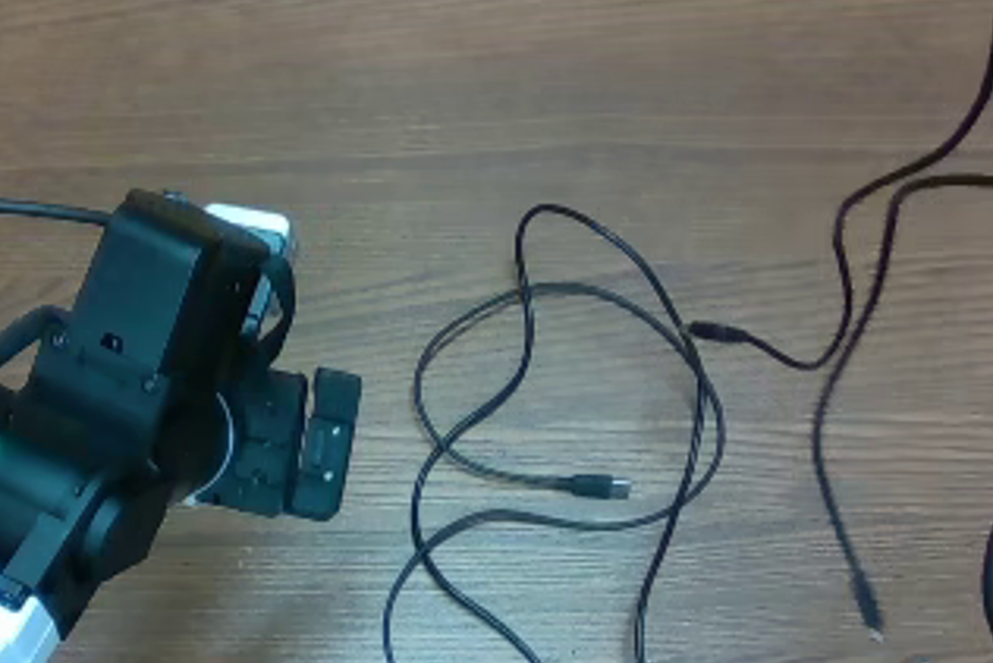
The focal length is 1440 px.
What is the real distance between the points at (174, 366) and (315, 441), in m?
0.13
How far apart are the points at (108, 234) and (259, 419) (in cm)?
14.8
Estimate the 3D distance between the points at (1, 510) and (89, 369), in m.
0.08
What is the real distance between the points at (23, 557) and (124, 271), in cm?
11.2
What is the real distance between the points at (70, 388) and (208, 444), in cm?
8.3
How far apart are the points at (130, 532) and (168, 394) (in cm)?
5.3
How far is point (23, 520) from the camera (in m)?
0.45
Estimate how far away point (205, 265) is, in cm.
50.4
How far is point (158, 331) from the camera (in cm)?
49.8
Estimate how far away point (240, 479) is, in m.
0.63
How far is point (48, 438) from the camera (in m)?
0.46
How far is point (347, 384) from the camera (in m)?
0.64
